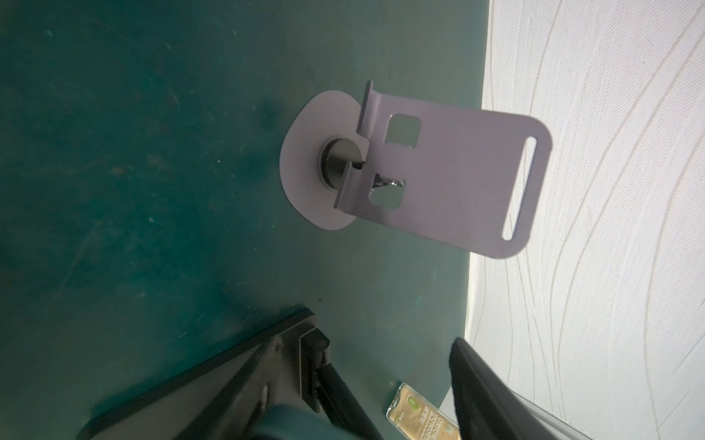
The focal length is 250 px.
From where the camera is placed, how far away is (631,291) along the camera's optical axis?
318 mm

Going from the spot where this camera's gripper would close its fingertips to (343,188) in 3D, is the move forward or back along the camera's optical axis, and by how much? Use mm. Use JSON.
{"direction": "forward", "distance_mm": 22}

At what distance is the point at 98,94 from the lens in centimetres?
8.6

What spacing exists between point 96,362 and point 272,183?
3.90 inches

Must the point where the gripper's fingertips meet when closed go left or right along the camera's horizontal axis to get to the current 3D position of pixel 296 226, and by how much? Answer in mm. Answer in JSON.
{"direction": "left", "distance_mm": 42}

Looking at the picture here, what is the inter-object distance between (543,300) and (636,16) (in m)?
0.355

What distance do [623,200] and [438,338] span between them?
11.63 inches

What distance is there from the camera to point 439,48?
240 mm

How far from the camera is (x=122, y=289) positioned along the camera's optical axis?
0.329ft

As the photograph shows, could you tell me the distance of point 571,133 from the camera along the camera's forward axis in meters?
0.305

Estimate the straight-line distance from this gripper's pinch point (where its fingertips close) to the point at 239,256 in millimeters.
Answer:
82

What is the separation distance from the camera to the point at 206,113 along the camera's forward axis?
110 mm

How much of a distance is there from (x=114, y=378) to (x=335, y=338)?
0.439 feet

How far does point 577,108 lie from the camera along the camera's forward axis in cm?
29.3

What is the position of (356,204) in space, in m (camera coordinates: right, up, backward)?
(-0.004, 0.004, -0.120)

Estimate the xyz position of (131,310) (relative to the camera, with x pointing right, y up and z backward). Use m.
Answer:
(-0.098, -0.038, -0.103)

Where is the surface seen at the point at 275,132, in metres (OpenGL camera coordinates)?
(-0.049, 0.041, -0.135)

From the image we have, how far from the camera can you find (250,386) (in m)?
0.070

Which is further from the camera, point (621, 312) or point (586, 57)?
point (621, 312)

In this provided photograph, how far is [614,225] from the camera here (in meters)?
0.307

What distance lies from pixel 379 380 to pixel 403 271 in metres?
0.118

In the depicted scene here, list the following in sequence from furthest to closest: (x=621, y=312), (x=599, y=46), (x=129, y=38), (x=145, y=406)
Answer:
(x=621, y=312)
(x=599, y=46)
(x=145, y=406)
(x=129, y=38)

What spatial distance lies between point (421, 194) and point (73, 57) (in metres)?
0.131

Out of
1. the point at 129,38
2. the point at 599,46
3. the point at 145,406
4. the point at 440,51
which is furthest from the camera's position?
the point at 599,46

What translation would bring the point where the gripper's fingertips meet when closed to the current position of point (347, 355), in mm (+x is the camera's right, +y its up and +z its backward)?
(-15, -71, -129)

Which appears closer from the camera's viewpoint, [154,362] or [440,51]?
[154,362]

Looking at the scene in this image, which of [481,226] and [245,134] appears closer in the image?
[481,226]
